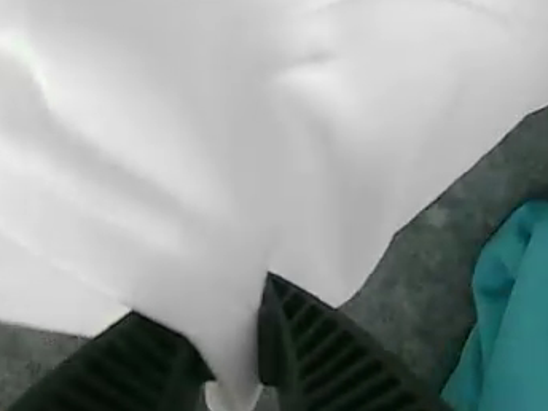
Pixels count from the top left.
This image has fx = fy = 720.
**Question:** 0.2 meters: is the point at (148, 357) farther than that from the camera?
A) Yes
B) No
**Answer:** B)

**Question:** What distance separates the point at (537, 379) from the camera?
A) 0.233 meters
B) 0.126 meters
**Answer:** A)

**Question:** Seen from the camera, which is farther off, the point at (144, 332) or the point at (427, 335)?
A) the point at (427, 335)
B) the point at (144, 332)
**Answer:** A)

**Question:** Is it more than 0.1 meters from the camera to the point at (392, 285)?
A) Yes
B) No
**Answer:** A)

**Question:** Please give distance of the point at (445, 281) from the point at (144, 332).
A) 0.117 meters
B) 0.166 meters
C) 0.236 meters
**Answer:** B)

